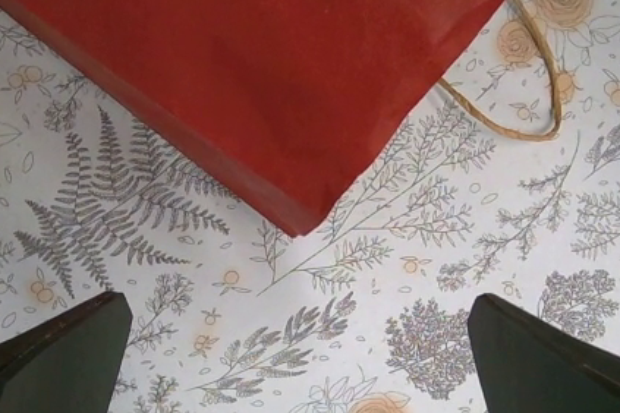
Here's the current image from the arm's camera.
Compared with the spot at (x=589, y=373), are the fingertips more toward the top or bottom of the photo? Top
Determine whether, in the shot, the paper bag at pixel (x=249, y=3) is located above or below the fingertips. Above
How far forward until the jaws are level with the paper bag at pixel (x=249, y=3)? Roughly 9cm
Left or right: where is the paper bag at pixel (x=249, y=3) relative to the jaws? Left
